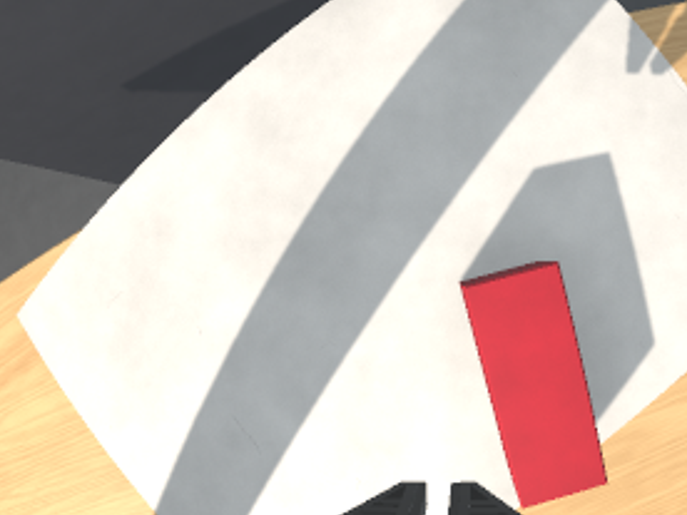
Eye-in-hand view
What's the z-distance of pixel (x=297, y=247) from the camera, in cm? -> About 29.7 centimeters
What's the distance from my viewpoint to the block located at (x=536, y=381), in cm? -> About 21.7 centimeters
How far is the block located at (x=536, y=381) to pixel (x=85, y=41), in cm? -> About 69.1 centimeters
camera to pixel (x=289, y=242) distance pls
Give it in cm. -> About 29.8 centimeters
